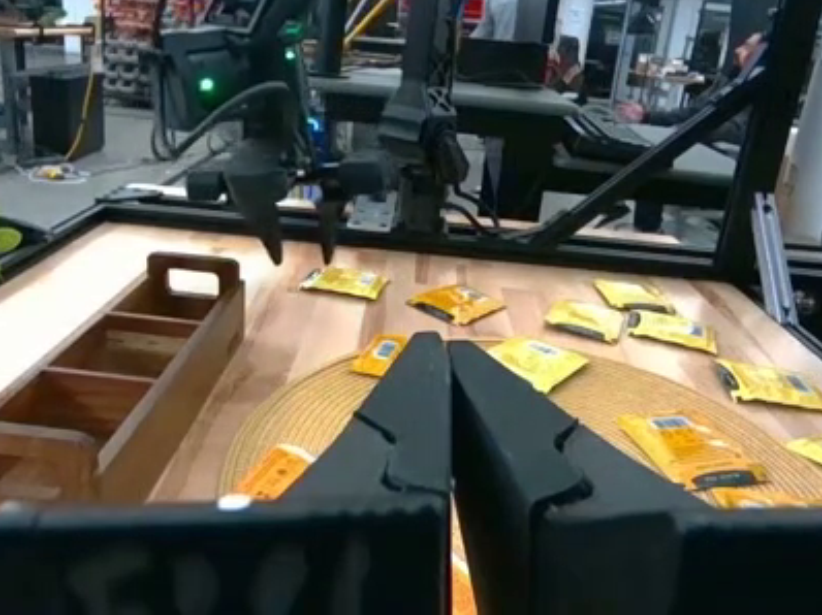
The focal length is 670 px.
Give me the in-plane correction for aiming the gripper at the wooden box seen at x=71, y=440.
Left 6.1 inches / down 5.0 inches.
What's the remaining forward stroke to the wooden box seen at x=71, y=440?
6.0 inches.
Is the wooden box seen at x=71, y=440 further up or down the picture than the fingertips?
Down.
